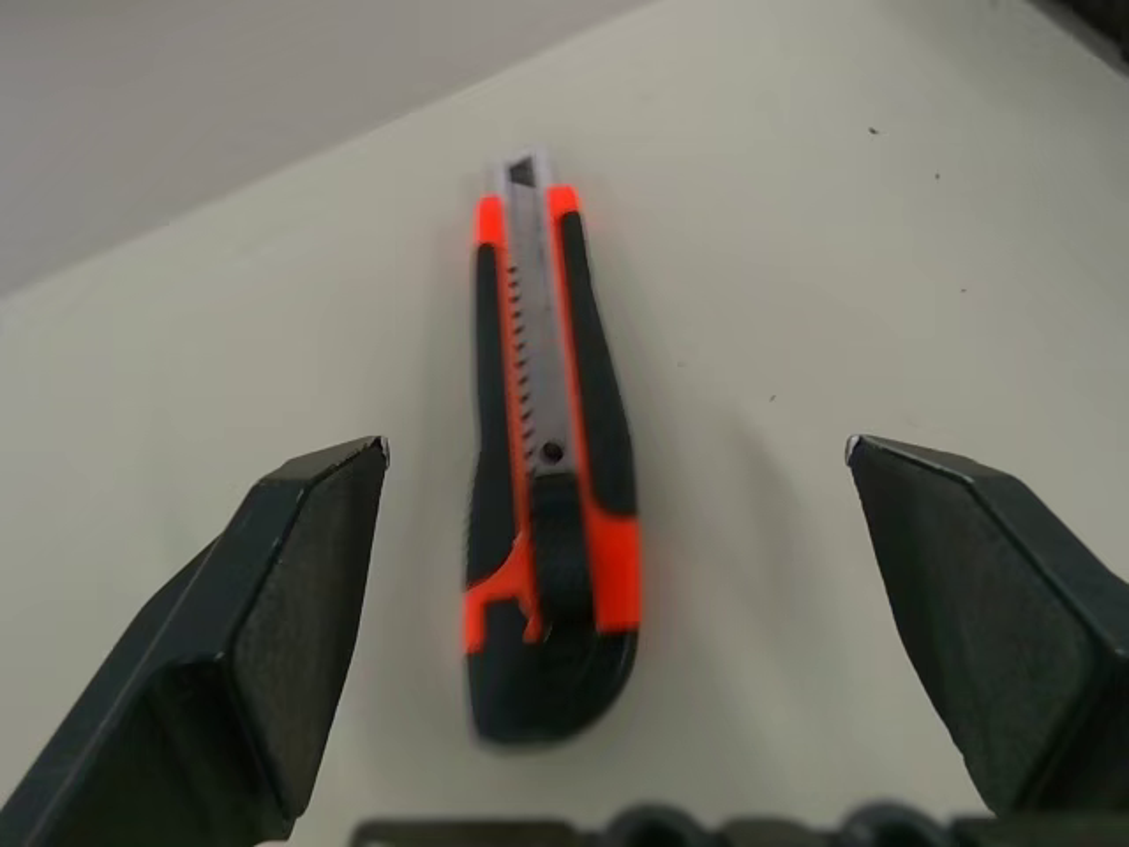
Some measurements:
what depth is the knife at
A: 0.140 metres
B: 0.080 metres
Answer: A
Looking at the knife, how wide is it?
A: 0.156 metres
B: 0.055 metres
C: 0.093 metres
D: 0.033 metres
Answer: D
